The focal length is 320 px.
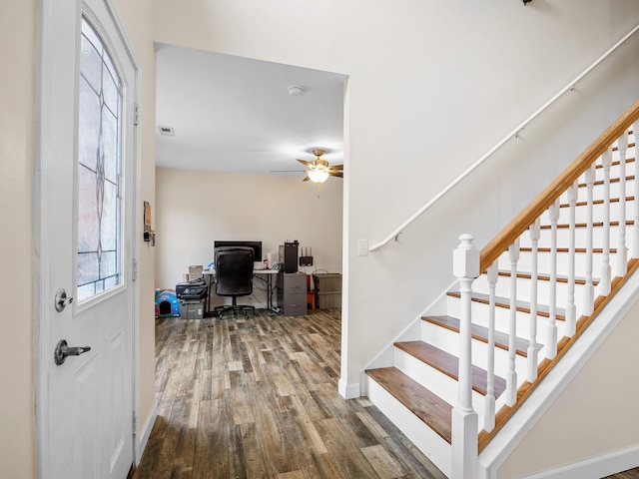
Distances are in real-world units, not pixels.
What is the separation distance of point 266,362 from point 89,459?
6.81ft

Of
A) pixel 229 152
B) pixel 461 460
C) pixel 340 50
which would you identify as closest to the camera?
pixel 461 460

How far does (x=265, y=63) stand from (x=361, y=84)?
0.72 metres

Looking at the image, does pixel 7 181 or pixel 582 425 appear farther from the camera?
pixel 582 425

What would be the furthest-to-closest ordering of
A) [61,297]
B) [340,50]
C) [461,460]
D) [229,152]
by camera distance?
1. [229,152]
2. [340,50]
3. [461,460]
4. [61,297]

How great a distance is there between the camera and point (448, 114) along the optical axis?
256 centimetres

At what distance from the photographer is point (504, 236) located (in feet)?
4.53

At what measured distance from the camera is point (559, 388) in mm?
1431

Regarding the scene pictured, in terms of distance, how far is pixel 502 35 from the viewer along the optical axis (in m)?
2.68

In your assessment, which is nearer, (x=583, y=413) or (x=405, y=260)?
(x=583, y=413)

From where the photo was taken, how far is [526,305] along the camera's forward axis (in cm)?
213

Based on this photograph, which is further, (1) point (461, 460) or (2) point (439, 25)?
(2) point (439, 25)

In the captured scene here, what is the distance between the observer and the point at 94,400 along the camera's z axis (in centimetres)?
113

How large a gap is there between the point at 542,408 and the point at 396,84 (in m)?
2.24

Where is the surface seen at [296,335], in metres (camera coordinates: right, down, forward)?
(-0.30, 1.23, 4.05)

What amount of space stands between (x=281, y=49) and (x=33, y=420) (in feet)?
7.64

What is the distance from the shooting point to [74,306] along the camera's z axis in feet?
3.23

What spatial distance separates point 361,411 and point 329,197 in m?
4.68

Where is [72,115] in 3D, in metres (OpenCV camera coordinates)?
(-0.75, -0.38, 0.96)

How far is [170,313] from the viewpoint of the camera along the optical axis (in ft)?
16.6

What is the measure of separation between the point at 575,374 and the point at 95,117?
232cm

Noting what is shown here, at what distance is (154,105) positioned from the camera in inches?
80.5

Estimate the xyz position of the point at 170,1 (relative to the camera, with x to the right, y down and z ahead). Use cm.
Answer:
(-95, -151, 201)
